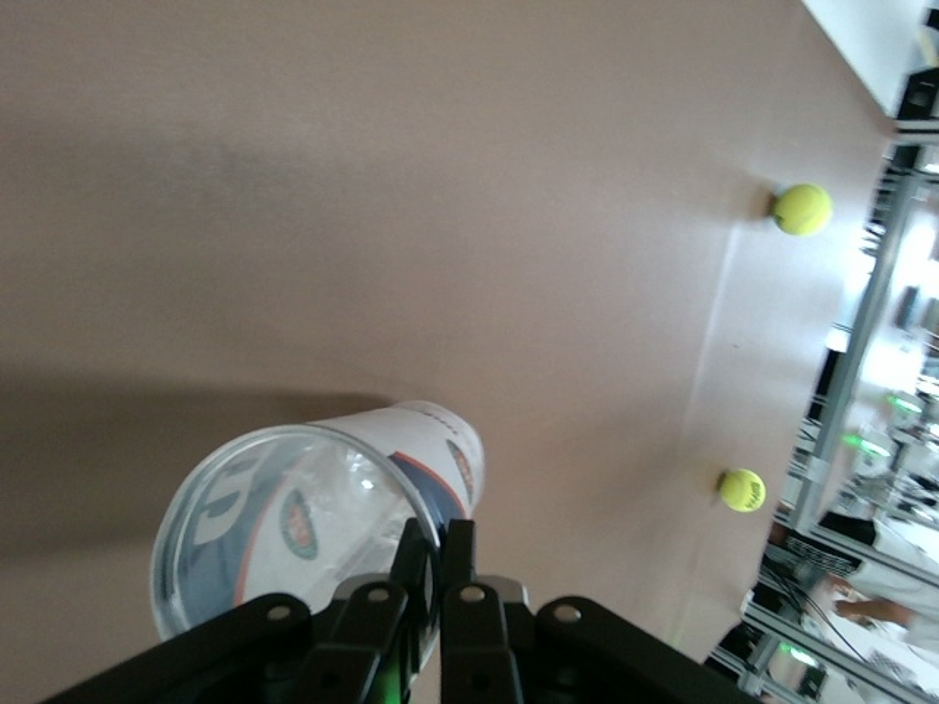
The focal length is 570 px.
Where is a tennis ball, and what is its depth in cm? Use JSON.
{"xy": [803, 206], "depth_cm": 73.3}
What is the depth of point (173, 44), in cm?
21.5
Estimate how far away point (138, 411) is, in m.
0.24
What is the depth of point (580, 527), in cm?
60.5
